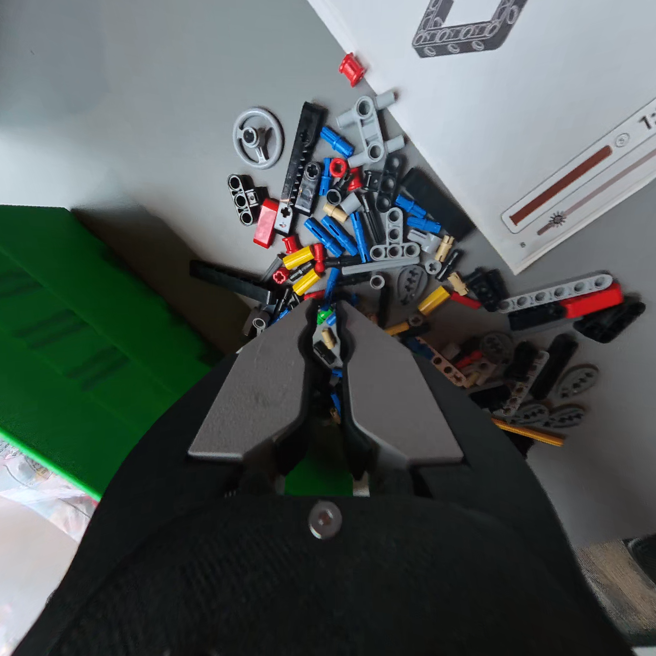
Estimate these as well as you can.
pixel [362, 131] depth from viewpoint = 114mm
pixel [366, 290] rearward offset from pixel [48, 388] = 50mm
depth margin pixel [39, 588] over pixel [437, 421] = 66mm
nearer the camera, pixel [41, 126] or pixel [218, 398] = Pixel [218, 398]
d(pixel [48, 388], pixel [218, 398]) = 74mm
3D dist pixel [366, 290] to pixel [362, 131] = 71mm
